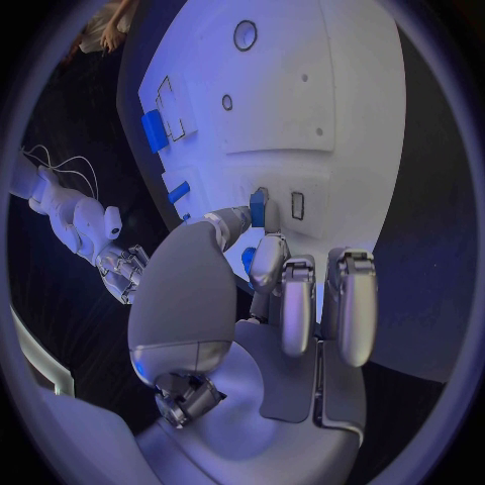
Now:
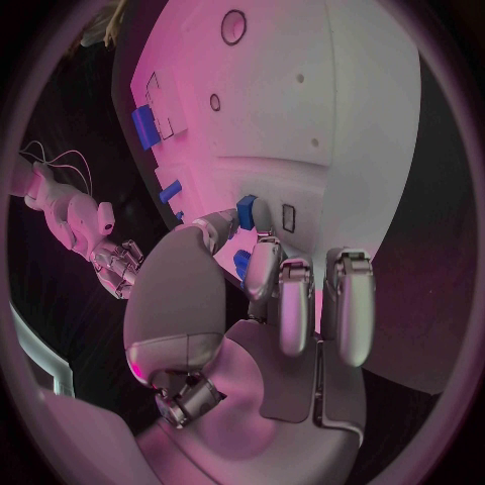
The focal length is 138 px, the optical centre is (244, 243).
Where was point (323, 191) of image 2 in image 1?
[329, 176]
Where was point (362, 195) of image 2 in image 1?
[363, 176]
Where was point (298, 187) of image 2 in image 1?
[306, 174]
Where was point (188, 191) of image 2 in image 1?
[196, 192]
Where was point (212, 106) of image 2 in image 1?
[224, 106]
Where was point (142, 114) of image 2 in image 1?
[151, 118]
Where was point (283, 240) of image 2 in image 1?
[291, 231]
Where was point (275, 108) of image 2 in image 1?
[283, 105]
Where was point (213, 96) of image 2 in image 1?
[226, 97]
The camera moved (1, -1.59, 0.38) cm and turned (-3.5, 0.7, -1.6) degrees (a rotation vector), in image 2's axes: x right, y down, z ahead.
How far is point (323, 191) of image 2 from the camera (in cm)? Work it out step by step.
Same point in image 1: (329, 176)
Lens distortion: too large to triangulate
Estimated depth ≈ 8.4 cm
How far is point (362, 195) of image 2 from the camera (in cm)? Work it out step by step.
Same point in image 1: (363, 176)
Lens distortion: too large to triangulate
Estimated depth ≈ 6.8 cm
